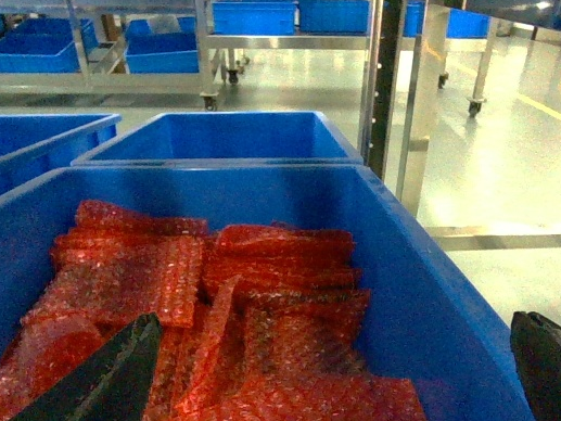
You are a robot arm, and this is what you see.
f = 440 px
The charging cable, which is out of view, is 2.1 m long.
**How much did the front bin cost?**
I can't tell the front bin's price from the photo.

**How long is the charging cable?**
The charging cable is 2.1 m long.

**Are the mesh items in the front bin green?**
No, the mesh items in the front bin are red.

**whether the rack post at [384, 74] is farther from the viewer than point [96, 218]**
Yes

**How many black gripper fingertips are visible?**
Two black gripper fingertips are visible, one at each lower corner.

